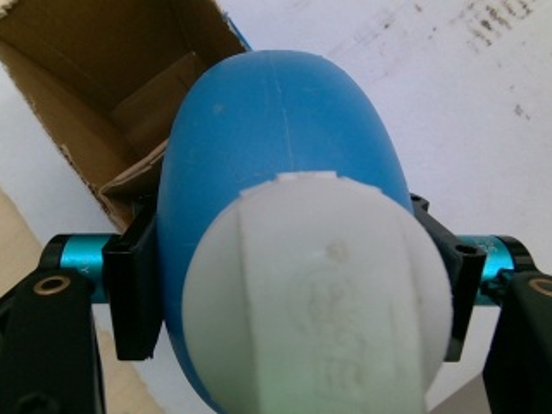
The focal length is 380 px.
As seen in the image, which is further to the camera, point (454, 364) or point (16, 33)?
point (454, 364)

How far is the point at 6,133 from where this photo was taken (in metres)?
0.33

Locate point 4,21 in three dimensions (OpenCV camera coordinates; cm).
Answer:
(-13.4, -9.2, 17.3)

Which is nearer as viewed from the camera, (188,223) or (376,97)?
(188,223)

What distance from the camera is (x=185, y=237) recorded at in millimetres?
80

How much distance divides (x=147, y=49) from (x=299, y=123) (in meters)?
0.24

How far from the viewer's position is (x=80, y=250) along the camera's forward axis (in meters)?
0.08

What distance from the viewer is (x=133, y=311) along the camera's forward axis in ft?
0.27

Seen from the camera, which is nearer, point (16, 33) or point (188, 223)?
point (188, 223)

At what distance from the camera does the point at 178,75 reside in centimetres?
32.1

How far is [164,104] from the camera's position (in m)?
0.32

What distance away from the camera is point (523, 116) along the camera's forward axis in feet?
1.15

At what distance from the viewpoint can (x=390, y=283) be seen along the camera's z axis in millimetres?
57

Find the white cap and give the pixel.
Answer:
[326,318]

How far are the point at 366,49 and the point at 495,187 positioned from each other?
6.62 inches

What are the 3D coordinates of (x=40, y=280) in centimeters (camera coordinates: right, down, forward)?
(-4.5, 1.4, 6.8)

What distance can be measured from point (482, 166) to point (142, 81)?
30.6 centimetres

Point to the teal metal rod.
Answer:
(80, 266)

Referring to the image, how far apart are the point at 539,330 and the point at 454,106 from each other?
32.4 centimetres
